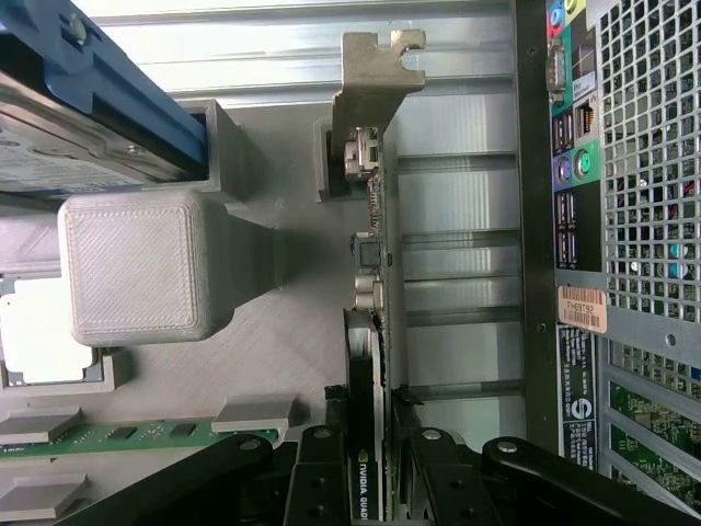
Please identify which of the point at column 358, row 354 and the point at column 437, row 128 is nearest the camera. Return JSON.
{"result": "point at column 358, row 354"}

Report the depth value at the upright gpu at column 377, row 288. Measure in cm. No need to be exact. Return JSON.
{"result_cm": 14}

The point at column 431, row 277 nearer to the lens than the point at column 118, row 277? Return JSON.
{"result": false}

